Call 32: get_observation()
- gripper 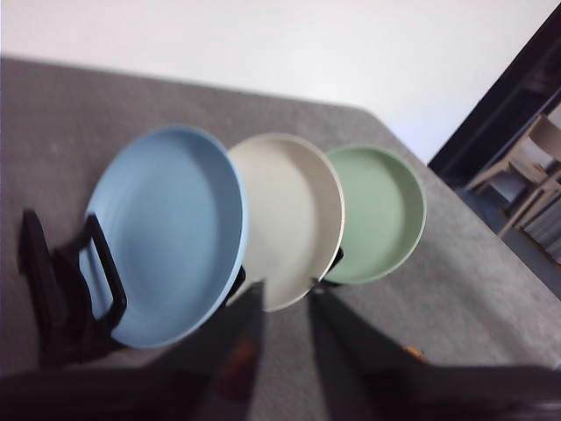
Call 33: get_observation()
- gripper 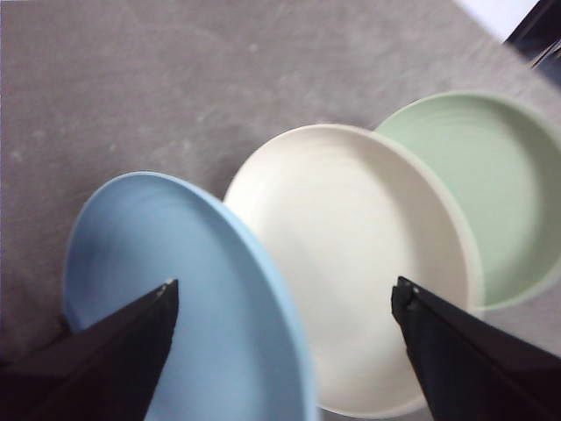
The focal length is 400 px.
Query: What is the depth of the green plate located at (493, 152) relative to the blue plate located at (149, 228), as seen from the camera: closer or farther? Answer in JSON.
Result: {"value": "farther"}
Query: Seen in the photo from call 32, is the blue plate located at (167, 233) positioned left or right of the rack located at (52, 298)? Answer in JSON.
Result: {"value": "right"}
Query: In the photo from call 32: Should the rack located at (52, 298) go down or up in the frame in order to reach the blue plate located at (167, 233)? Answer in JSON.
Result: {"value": "up"}
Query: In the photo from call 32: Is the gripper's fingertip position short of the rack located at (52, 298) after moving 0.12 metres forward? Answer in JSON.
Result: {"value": true}
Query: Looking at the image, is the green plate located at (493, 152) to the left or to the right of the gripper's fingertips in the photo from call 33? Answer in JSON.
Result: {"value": "right"}
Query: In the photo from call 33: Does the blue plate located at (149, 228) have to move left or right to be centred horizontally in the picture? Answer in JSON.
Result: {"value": "right"}
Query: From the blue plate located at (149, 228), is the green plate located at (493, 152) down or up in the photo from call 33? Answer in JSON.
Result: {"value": "up"}
